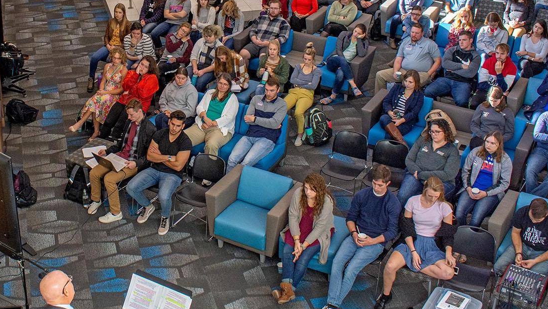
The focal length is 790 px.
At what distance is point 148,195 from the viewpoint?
29.1ft

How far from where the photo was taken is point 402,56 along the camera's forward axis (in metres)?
10.9

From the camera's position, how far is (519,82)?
10.2 metres

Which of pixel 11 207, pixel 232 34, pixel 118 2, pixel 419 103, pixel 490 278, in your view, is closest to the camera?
pixel 11 207

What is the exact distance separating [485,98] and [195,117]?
11.9 feet

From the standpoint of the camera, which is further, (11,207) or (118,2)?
(118,2)

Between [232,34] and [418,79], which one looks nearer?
[418,79]

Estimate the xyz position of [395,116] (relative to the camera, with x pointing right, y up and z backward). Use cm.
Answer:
(145, 46, -958)

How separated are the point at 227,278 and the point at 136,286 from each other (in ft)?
7.64

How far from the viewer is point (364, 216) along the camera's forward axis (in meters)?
7.56

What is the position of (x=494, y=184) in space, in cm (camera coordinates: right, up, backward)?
(222, -30, -816)

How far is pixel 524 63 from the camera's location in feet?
36.1

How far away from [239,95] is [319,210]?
3.41 meters

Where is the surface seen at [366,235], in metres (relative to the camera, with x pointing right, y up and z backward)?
(0.86, -0.76, -7.49)

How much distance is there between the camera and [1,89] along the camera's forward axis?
35.2ft

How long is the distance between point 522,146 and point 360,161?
5.81 ft

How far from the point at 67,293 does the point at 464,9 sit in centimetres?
808

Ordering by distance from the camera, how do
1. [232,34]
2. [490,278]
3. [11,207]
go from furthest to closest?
[232,34]
[490,278]
[11,207]

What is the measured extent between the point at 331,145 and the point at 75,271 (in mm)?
3900

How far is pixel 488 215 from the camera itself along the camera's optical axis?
814cm

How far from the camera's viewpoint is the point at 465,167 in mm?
8328

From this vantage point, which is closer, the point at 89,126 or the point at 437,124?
the point at 437,124

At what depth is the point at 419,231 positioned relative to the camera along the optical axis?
7.47m
